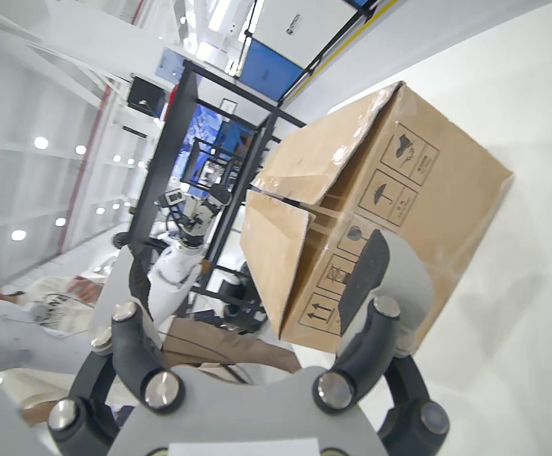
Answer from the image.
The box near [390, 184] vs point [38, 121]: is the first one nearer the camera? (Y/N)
Y
